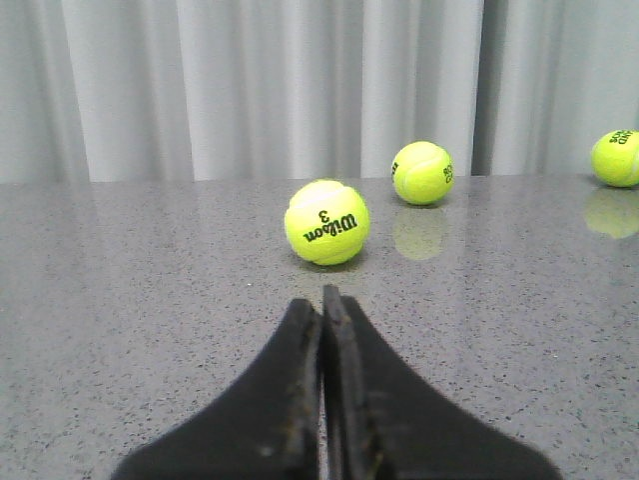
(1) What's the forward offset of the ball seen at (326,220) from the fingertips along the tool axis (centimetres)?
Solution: The ball seen at (326,220) is 23.8 centimetres ahead.
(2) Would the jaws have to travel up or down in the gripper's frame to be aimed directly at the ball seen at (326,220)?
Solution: The gripper should go down.
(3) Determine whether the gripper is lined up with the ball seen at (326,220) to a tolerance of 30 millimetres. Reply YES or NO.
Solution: NO
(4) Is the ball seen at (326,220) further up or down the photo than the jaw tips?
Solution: In the photo, the ball seen at (326,220) appears further up.
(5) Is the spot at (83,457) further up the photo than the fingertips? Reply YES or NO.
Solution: NO.
